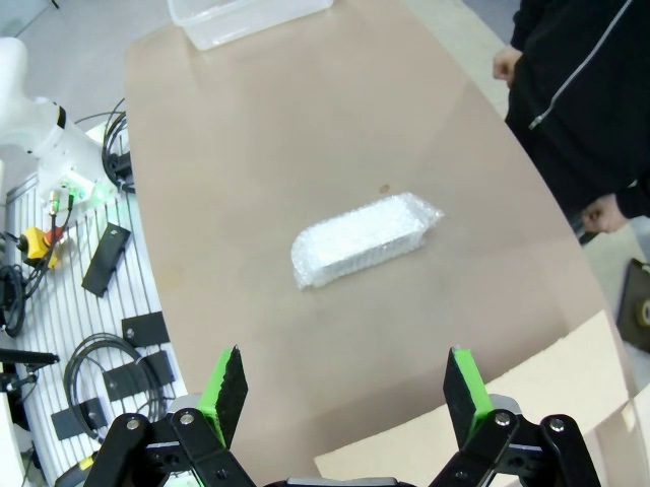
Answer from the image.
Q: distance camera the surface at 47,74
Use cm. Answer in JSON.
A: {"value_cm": 196.7}
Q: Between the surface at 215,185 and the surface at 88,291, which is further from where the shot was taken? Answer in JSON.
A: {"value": "surface at 88,291"}
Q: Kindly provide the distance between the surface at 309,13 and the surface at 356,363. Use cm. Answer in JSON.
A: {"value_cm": 64.8}
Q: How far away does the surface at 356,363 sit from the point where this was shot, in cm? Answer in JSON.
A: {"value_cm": 44.4}
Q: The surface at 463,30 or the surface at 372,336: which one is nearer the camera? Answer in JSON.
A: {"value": "surface at 372,336"}
